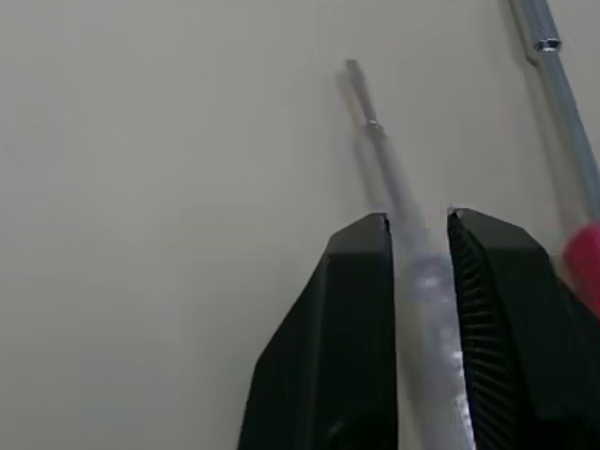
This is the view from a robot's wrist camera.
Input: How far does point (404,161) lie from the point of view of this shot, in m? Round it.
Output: approx. 0.15 m
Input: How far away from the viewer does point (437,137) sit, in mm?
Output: approx. 151 mm
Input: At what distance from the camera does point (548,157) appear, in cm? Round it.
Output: approx. 14 cm
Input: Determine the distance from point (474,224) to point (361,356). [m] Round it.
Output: approx. 0.03 m
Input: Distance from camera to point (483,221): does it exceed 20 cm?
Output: nope
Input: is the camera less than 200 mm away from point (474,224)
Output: yep
